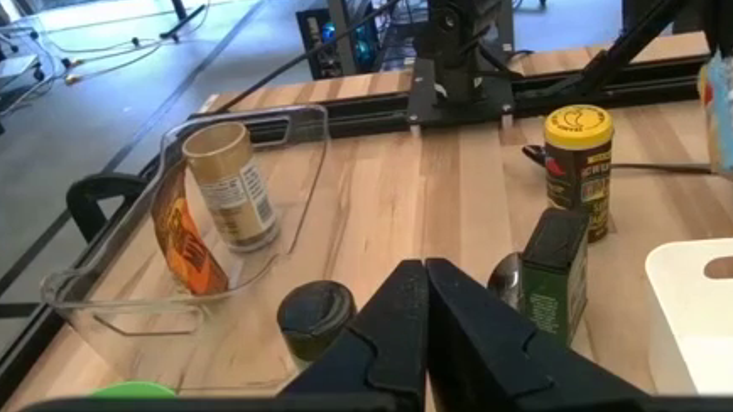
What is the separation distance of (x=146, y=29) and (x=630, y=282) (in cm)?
488.3

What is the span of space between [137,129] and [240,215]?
9.315ft

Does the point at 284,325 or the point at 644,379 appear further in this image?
the point at 644,379

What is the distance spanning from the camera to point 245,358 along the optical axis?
1.410ft

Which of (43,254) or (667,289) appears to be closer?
(667,289)

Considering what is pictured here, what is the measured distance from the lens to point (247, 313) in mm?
472

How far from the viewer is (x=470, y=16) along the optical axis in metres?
0.562

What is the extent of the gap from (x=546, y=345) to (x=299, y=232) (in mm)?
486

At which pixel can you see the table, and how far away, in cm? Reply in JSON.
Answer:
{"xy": [681, 205], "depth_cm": 46.6}

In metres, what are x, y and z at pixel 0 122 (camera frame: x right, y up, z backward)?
(-2.370, 0.544, -3.557)

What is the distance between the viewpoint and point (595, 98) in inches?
24.33

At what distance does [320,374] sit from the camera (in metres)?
0.063

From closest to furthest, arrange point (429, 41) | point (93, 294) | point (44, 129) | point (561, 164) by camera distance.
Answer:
1. point (561, 164)
2. point (93, 294)
3. point (429, 41)
4. point (44, 129)

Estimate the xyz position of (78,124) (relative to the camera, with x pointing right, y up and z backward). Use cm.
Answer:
(-175.2, 50.1, -334.1)

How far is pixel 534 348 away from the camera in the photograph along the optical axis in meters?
0.069

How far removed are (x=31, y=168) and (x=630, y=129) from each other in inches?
126.41

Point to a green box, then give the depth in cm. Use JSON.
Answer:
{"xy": [554, 272], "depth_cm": 33.1}

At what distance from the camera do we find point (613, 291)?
40.8 cm

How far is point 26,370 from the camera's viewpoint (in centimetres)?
46.6
